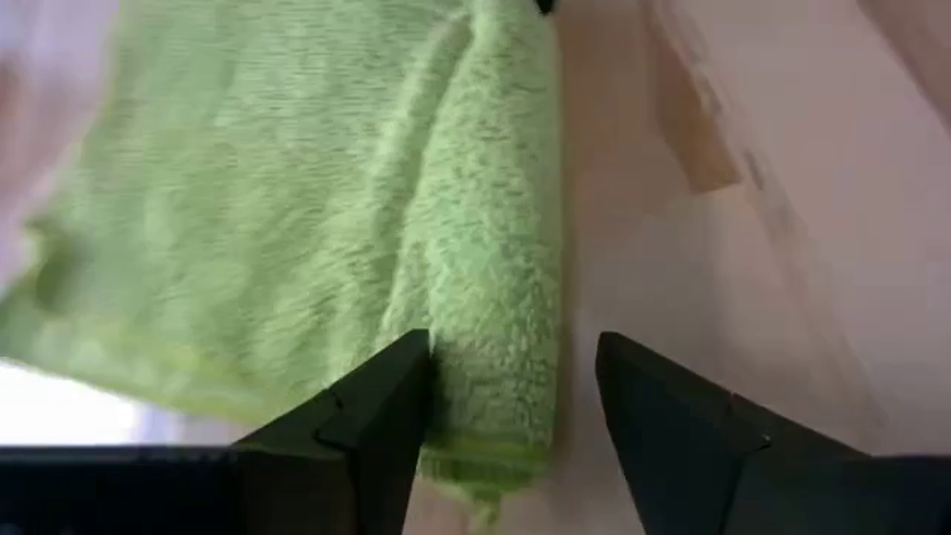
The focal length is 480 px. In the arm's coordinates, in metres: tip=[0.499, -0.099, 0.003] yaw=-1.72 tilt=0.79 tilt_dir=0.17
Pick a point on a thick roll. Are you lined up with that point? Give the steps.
Thick roll: pixel (498, 283)
Spot straight below the gripper: (523, 355)
Error right in the image ~ -0.002 m
Error up in the image ~ 0.011 m
Image right, in the arm's axes = (cos(yaw), sin(yaw)) = (cos(-1.72), sin(-1.72)) = (-0.149, -0.989)
Image up, in the arm's axes = (-sin(yaw), cos(yaw)) = (0.989, -0.149)
Move = error right * image right + error up * image up = -0.002 * (-0.149, -0.989) + 0.011 * (0.989, -0.149) = (0.011, 0.000) m
Target = tip + move = (0.499, -0.099) + (0.011, 0.000) = (0.510, -0.099) m
Length of the move = sqrt(0.011**2 + 0.000**2) = 0.011 m
Lined up (within 0.02 m)? 0.011 < 0.02, so yes
